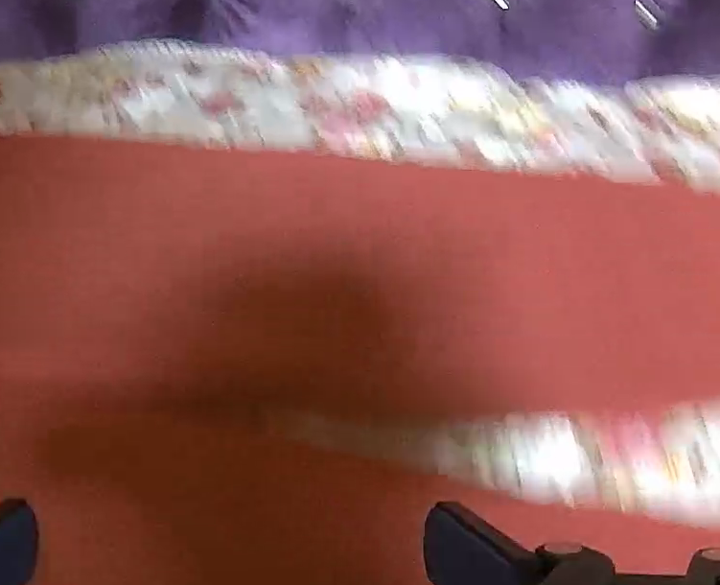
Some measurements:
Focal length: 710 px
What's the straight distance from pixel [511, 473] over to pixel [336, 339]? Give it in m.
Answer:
0.086 metres
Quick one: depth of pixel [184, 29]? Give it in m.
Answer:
0.459 metres
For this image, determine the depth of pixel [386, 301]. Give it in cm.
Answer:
29.8 centimetres
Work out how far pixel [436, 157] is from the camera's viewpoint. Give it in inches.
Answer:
14.8 inches
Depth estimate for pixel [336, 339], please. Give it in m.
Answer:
0.282 metres
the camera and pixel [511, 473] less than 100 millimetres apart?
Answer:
no
